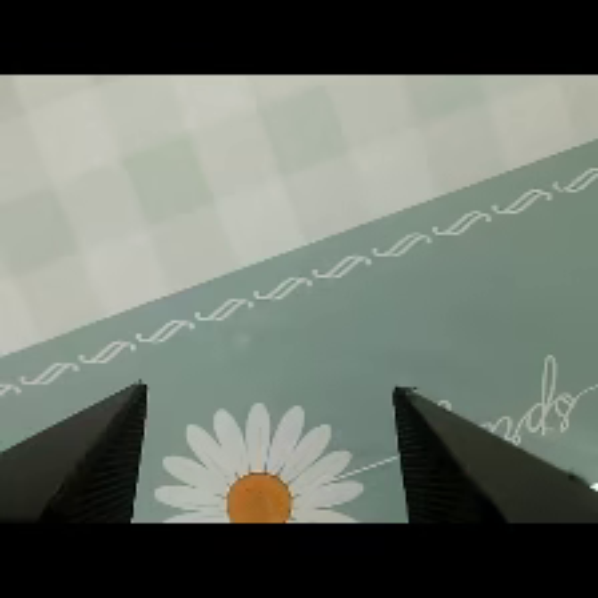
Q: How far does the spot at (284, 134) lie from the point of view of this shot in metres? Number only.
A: 0.350
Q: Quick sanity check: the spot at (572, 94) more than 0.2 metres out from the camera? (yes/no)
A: Yes
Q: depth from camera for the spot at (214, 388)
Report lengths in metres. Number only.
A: 0.366
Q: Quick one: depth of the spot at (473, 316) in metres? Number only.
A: 0.365
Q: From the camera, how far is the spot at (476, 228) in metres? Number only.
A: 0.359
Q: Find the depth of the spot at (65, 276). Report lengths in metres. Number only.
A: 0.356
